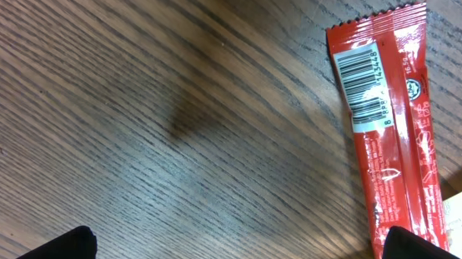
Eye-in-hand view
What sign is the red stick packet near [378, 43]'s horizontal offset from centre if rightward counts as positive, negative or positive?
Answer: positive
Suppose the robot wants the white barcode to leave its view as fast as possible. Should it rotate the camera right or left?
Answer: left
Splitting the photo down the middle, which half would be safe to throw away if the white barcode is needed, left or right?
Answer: left
